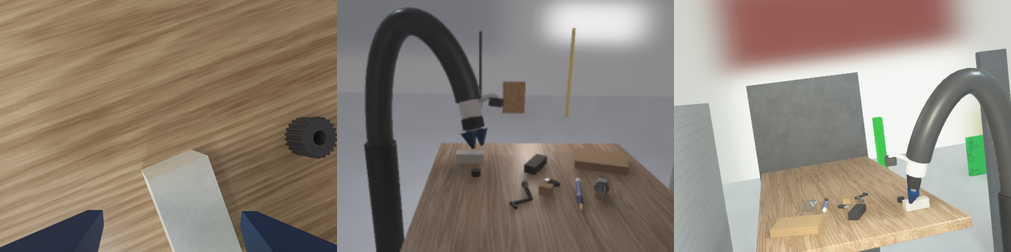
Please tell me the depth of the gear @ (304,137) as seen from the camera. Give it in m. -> about 0.153 m
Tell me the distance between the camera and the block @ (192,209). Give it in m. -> about 0.127 m
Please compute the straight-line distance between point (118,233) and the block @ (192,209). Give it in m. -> about 0.047 m
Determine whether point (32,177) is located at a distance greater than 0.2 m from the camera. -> no
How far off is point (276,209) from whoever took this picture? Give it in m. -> about 0.167 m
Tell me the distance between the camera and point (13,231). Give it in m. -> about 0.137 m
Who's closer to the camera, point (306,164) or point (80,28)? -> point (80,28)
